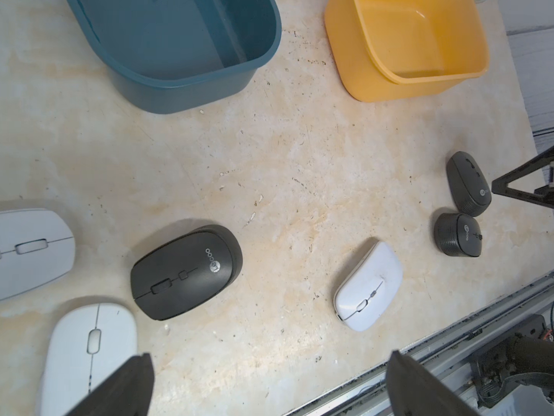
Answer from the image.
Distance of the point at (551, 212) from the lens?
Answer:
Approximately 55.4 cm.
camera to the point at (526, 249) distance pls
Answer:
Approximately 49.2 cm.
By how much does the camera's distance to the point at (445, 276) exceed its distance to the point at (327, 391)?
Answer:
Approximately 11.0 cm.
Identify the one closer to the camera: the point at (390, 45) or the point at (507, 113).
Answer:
The point at (390, 45).
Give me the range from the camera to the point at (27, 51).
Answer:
Approximately 20.1 cm.
